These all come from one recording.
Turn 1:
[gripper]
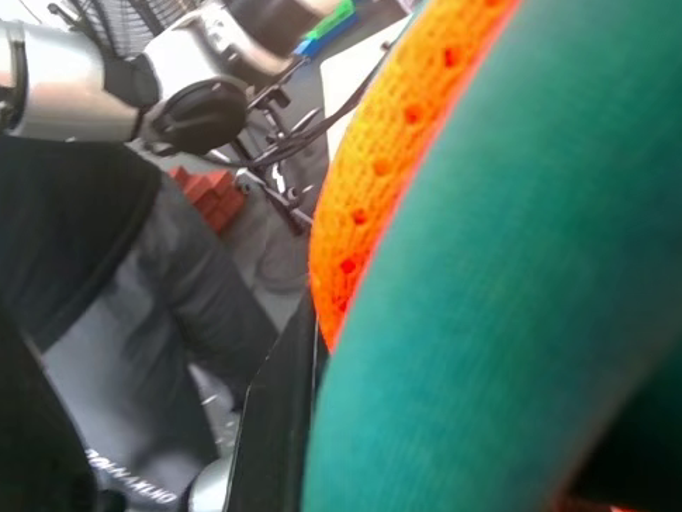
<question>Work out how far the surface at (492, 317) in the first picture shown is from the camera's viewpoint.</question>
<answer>The surface at (492, 317) in the first picture shown sits 0.057 m from the camera.</answer>
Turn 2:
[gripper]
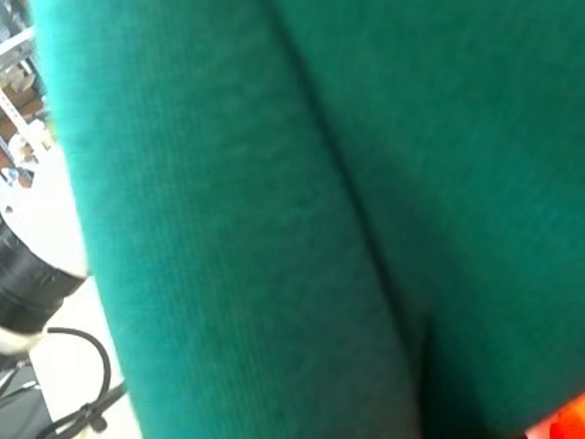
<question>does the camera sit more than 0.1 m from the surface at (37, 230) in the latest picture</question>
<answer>Yep</answer>
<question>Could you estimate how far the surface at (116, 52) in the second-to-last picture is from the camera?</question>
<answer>The scene depth at the surface at (116, 52) in the second-to-last picture is 0.339 m.</answer>
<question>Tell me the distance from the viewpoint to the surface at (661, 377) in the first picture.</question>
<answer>The scene depth at the surface at (661, 377) in the first picture is 0.061 m.</answer>
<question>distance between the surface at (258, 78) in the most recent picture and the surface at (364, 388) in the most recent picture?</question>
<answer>The 3D distance between the surface at (258, 78) in the most recent picture and the surface at (364, 388) in the most recent picture comes to 0.033 m.</answer>
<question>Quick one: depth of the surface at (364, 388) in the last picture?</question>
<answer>The surface at (364, 388) in the last picture lies at roughly 0.055 m from the camera.</answer>
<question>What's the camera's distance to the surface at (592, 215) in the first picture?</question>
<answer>Looking through the camera, the surface at (592, 215) in the first picture is about 0.054 m away.</answer>
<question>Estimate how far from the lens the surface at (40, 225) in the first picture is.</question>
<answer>The surface at (40, 225) in the first picture sits 0.553 m from the camera.</answer>
